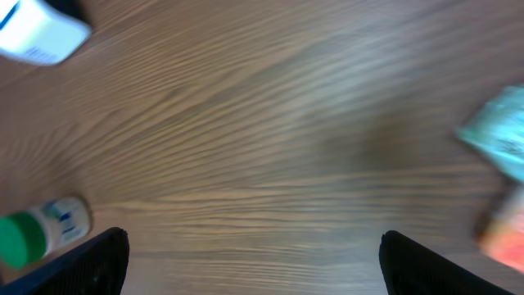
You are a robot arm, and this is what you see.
> are the fingers sitting to the right of the green-lidded jar at [38, 229]? True or false?
True.
> left or right: gripper position relative to the white scanner at [44, 27] in the image?
right
> If the robot moves its gripper to the right, does the gripper move toward the green lid at [22, 236]? True or false?
False.
> Moving the white scanner at [44, 27] toward the green-lidded jar at [38, 229]: up or down, as seen in the picture?
down
> Would the fingertips go beyond being level with the green-lidded jar at [38, 229] if the gripper moved 20 in the way it points? True or false?
True.
> Does a forward move of 4.3 in take the gripper's fingertips past the white scanner at [44, 27]? True or false?
False.
